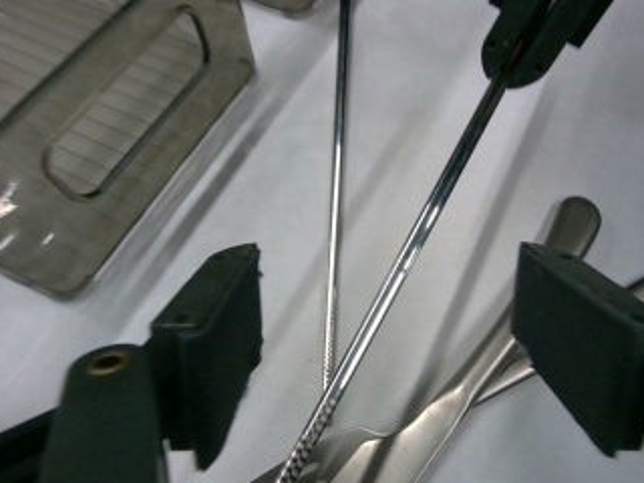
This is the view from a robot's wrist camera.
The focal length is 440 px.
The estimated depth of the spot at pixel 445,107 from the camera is 21.8 cm.
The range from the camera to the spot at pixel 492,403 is 15.6 cm.
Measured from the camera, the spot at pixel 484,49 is 13.7 cm away.
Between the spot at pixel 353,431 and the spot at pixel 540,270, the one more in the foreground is the spot at pixel 540,270.
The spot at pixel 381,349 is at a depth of 16.8 cm.
